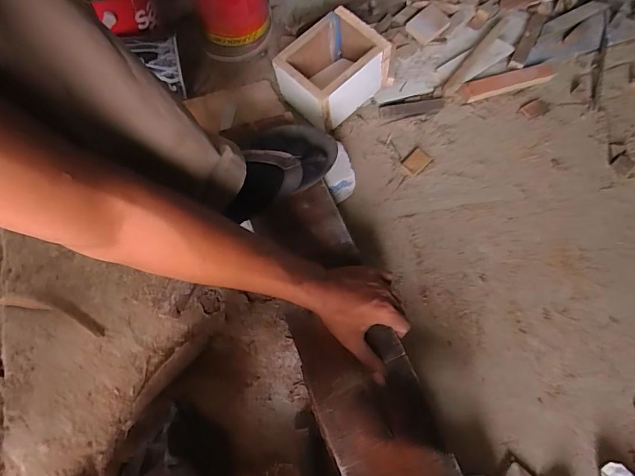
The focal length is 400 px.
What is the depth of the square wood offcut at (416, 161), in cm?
71.5
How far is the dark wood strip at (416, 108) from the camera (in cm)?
75.9
